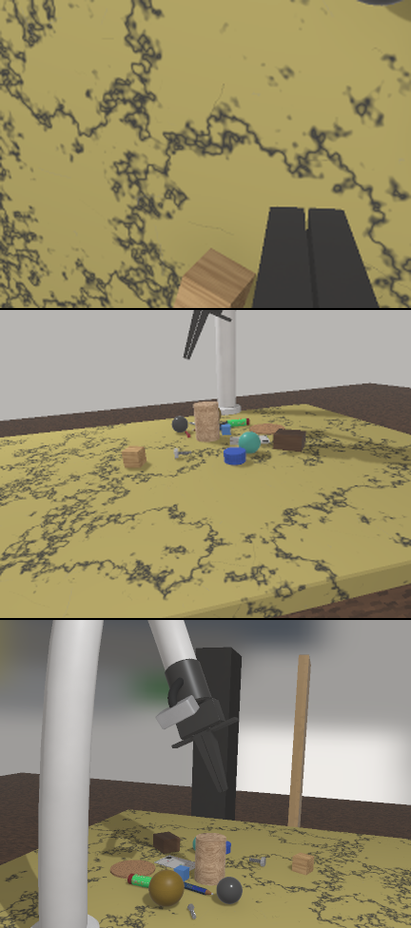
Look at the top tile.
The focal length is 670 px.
depth to the spot at (200, 101) (meters)	0.36
depth to the spot at (70, 261) (meters)	0.47
measured distance the spot at (1, 282) to the spot at (70, 261) (meters)	0.08
measured depth of the spot at (1, 282) (meters)	0.51
viewer distance to the spot at (239, 130) (meters)	0.36
camera range gap the spot at (89, 94) over the spot at (207, 51) (meters)	0.05
camera-to-spot at (89, 45) distance (meters)	0.39
